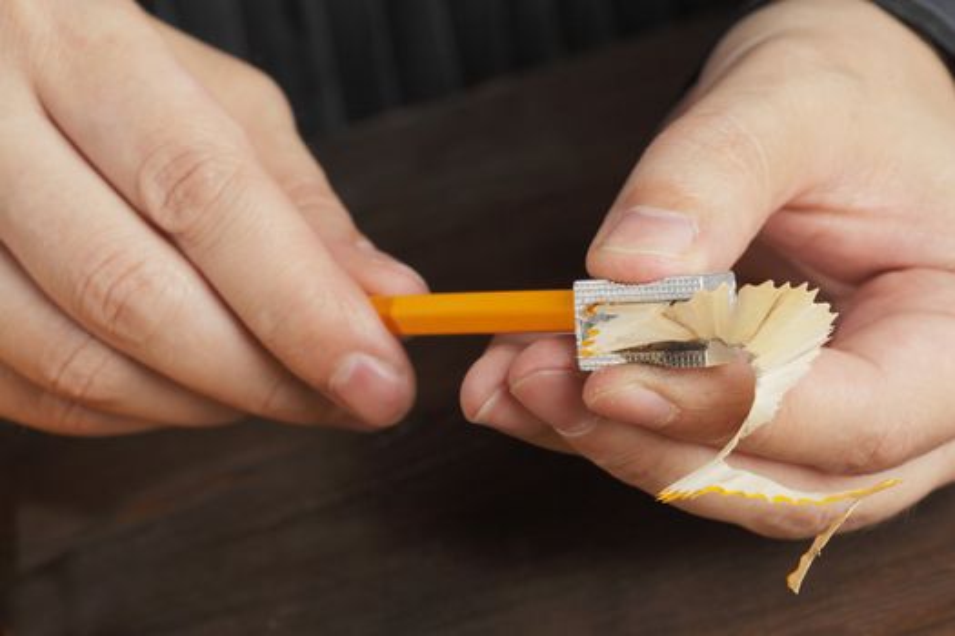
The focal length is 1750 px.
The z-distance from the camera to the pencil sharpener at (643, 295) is 27.3cm.
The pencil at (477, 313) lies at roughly 28.4cm from the camera.
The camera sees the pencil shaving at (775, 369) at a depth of 27.0cm.
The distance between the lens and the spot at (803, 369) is 27.2cm.
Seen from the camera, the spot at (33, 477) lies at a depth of 35.5cm.
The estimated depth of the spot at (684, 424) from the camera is 27.8cm.
